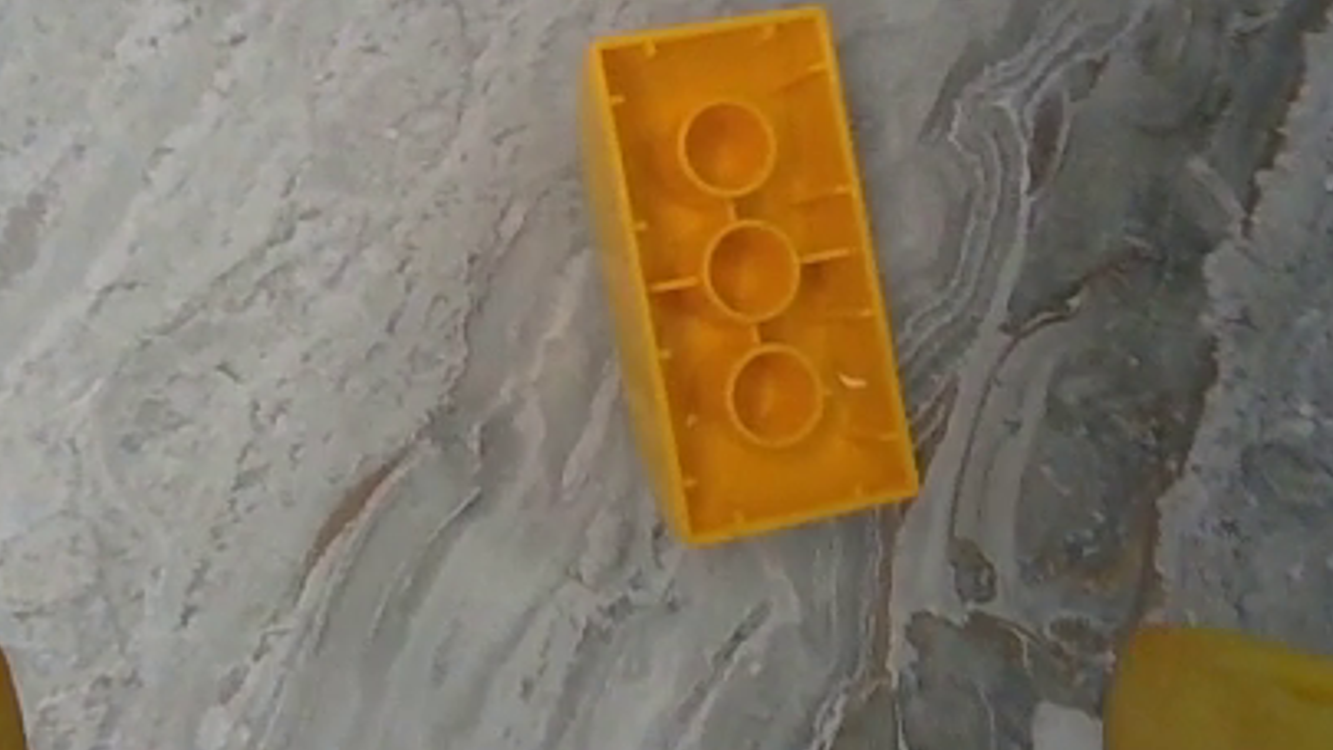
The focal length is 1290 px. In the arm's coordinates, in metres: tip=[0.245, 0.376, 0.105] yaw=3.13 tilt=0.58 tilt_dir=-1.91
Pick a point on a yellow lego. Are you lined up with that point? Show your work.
Yellow lego: pixel (715, 126)
Where the gripper would land: (438, 536)
Error right in the picture ≈ 0.033 m
Error up in the picture ≈ 0.053 m
Picture right, in the arm's axes = (cos(yaw), sin(yaw)) = (cos(3.13), sin(3.13)) = (-1.000, 0.012)
Picture up, in the arm's axes = (-sin(yaw), cos(yaw)) = (-0.012, -1.000)
Move = error right × picture right + error up × picture up = 0.033 × (-1.000, 0.012) + 0.053 × (-0.012, -1.000) = (-0.034, -0.053) m
Goal = tip + move = (0.245, 0.376) + (-0.034, -0.053) = (0.211, 0.323) m
Distance to move = √((-0.034)² + (-0.053)²) = 0.063 m
Lined up (within 0.02 m)? 0.063 ≥ 0.02, so no
